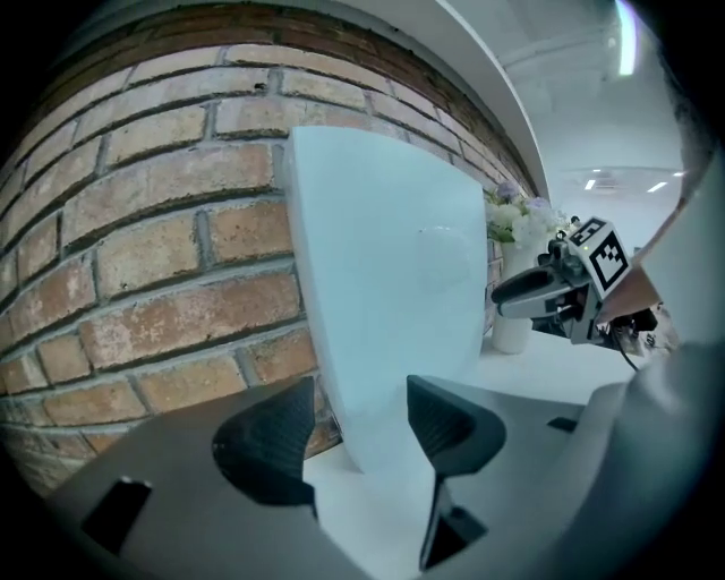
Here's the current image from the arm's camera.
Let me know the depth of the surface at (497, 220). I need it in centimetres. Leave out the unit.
26.6
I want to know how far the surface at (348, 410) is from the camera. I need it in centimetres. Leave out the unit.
11.8
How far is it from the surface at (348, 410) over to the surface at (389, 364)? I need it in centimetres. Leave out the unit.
5.0
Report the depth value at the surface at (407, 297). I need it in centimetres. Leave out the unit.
12.0
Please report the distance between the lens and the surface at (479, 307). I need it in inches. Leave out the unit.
6.9
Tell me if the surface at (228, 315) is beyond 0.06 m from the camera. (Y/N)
Y
